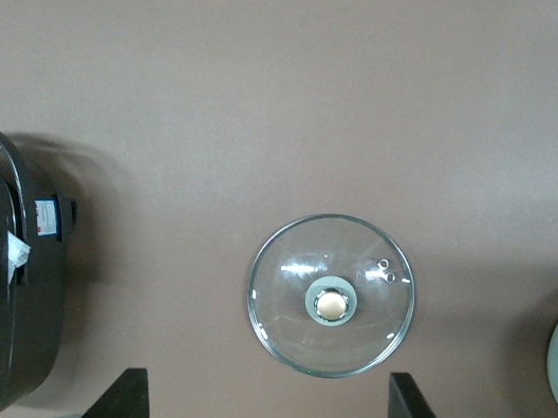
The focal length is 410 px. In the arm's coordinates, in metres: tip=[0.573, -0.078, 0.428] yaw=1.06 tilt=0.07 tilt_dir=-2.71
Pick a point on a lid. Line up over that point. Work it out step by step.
Lid: at (330, 293)
Where the gripper would land: (304, 268)
Gap right in the picture ≈ 0.035 m
Gap up in the picture ≈ -0.028 m
Picture right, in the arm's axes = (cos(yaw), sin(yaw)) = (cos(1.06), sin(1.06)) = (0.489, 0.872)
Picture up, in the arm's axes = (-sin(yaw), cos(yaw)) = (-0.872, 0.489)
Move = gap right · picture right + gap up · picture up = 0.035 · (0.489, 0.872) + (-0.028) · (-0.872, 0.489) = (0.042, 0.017) m
Goal = tip + move = (0.573, -0.078) + (0.042, 0.017) = (0.615, -0.061) m
Length of the move = √(0.042² + 0.017²) = 0.045 m
Lined up before moving (within 0.02 m)? 0.045 ≥ 0.02, so no
